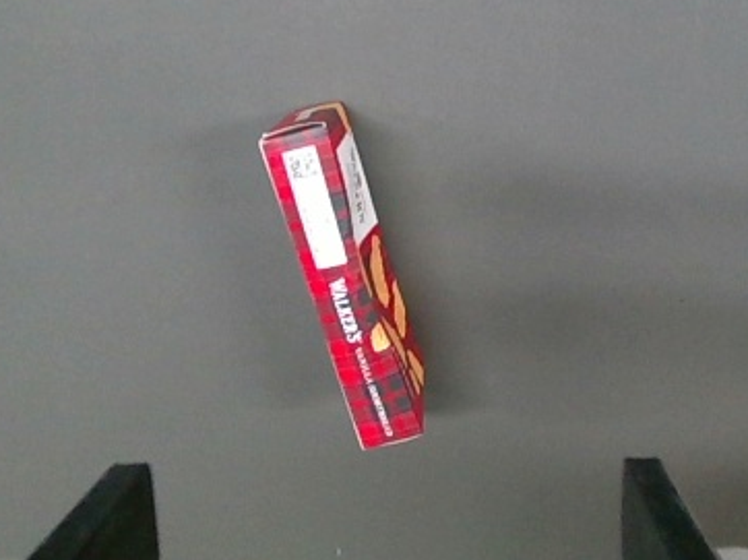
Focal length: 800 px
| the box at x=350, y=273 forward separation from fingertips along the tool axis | 32.1 cm |
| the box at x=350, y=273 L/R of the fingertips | Left |
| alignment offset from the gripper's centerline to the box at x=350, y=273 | Left: 4.1 cm, then down: 4.0 cm |
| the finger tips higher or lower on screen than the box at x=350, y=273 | Lower |
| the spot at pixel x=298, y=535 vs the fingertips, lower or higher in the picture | Lower |
